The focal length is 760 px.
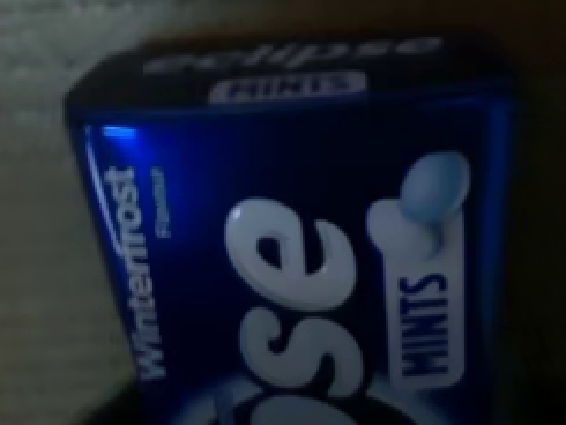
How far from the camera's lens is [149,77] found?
7.0 centimetres

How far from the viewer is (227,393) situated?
7.2cm

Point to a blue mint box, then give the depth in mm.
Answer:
[299,303], 67 mm

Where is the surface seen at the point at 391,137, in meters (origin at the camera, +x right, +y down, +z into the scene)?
(0.009, -0.006, 0.061)

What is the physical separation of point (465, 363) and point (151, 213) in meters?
0.031

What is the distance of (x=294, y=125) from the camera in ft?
0.200

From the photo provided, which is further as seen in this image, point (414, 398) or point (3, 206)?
point (3, 206)

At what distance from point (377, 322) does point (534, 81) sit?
0.113 feet

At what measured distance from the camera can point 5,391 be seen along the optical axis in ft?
0.348

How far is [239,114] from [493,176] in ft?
0.071

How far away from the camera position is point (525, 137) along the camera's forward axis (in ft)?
0.278

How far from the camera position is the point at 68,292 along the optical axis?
0.324 feet

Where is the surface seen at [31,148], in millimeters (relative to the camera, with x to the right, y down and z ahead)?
(-29, -8, 91)

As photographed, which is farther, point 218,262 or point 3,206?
point 3,206

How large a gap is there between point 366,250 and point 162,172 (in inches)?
0.72

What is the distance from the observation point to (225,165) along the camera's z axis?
2.48 inches

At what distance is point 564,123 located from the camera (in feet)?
0.274
